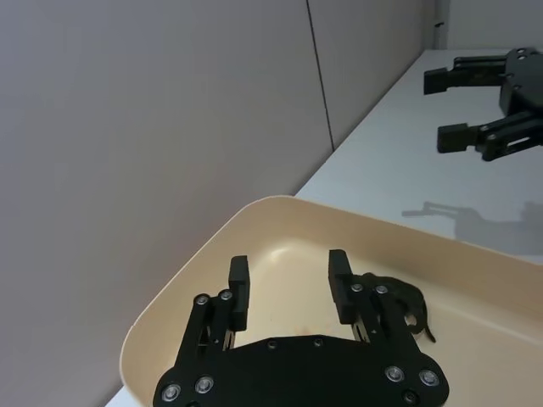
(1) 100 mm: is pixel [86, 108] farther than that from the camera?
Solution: Yes.
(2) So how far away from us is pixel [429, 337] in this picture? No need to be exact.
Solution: 310 mm.
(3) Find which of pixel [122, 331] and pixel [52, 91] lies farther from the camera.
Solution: Pixel [122, 331].
